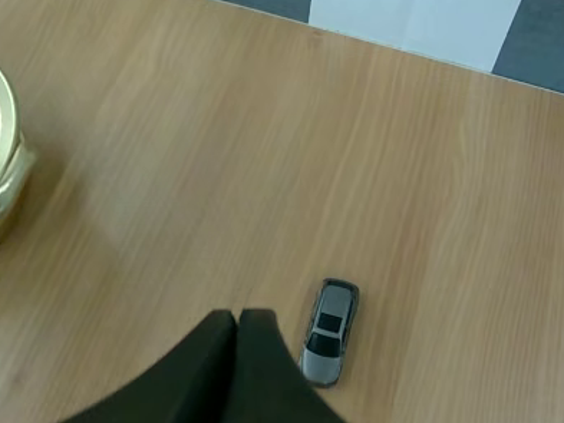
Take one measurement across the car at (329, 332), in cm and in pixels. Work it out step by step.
Physical span ≈ 2.5 cm
Opposite edges: (309, 327), (348, 337)
Apparent span = √((348 - 309)² + (337 - 327)²) = 40 px
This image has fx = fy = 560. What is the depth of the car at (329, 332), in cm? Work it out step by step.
Depth = focal length × physical span / apparent span = 560 × 2.5 / 40 = 35.0 cm
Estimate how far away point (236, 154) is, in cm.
41.6
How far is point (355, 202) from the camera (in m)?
0.40
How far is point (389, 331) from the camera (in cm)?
36.2
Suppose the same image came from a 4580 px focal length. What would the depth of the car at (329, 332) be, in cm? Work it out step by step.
Depth = focal length × physical span / apparent span = 4580 × 2.5 / 40 = 286.2 cm
